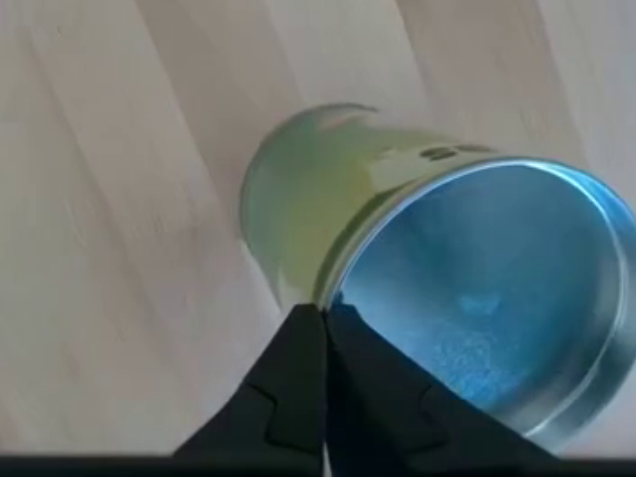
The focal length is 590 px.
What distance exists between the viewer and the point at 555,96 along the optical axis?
0.234 m

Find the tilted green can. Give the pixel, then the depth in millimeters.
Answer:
(406, 252), 141 millimeters

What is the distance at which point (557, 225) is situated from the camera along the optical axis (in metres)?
0.140

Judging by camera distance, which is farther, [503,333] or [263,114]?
[263,114]

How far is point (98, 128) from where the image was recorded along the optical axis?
236 mm

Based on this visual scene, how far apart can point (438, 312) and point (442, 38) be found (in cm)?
12.8

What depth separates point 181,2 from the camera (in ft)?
0.736

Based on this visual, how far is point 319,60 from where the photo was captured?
0.230 metres

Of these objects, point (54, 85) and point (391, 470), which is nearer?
point (391, 470)

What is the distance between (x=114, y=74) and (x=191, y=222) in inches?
2.70

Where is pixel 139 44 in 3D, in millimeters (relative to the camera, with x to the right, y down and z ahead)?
(-72, -78, 228)

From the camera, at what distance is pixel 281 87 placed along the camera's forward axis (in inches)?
9.16

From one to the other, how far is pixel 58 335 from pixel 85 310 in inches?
0.75

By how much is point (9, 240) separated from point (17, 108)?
59mm

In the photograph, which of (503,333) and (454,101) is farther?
(454,101)

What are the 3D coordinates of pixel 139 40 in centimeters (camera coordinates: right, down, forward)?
(-7.2, -8.0, 22.8)

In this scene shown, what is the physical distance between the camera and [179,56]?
9.03 inches

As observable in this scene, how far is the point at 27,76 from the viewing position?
9.07 inches
